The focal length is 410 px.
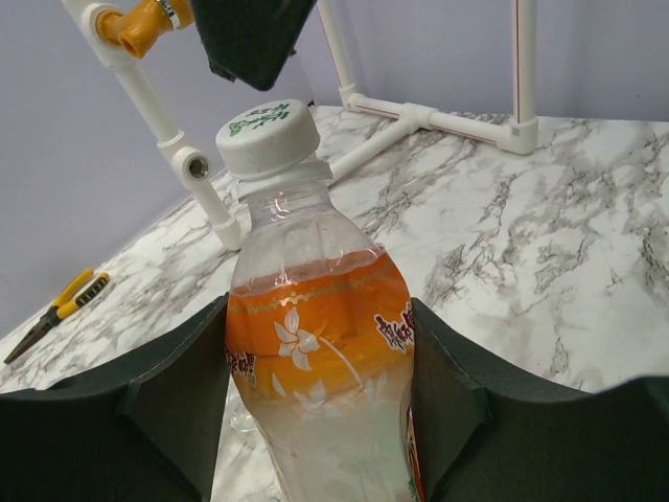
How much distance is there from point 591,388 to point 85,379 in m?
0.35

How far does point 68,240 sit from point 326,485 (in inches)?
26.32

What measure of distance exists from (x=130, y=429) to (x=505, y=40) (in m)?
0.71

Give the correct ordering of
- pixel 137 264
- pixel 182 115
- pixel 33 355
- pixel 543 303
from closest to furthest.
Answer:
pixel 543 303 → pixel 33 355 → pixel 137 264 → pixel 182 115

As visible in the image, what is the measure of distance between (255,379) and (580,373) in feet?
1.02

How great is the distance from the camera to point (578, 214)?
0.45 m

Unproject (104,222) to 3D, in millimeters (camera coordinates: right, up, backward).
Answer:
(-380, 55, -661)

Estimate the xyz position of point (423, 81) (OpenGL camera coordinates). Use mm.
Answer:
(156, 319, -743)

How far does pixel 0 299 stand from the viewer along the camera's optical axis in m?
0.58

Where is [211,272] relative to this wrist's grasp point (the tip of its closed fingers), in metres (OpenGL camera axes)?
(-0.165, -0.003, -0.408)

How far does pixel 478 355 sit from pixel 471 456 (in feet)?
0.08

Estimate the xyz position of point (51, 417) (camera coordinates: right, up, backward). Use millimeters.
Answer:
(-38, -21, -53)

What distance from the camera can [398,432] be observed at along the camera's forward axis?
0.11 meters

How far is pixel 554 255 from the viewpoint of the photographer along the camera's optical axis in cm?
41.6

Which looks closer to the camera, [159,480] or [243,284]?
[159,480]

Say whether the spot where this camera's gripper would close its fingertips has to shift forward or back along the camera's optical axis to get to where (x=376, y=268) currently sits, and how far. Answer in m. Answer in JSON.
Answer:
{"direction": "back", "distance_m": 0.027}

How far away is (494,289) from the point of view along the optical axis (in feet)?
1.33

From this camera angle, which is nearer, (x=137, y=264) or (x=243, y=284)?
(x=243, y=284)

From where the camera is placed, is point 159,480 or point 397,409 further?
point 397,409

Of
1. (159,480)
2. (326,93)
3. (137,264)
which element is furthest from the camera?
(326,93)

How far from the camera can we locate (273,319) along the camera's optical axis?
0.346 feet

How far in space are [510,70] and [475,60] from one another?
0.06 meters

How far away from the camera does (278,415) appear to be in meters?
0.11

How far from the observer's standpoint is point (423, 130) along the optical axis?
2.231 feet

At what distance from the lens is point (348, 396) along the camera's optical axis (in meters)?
0.10

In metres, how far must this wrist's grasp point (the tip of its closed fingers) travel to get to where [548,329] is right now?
0.29

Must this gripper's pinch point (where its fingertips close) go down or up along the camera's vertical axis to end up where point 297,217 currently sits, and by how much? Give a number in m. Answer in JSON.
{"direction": "up", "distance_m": 0.030}
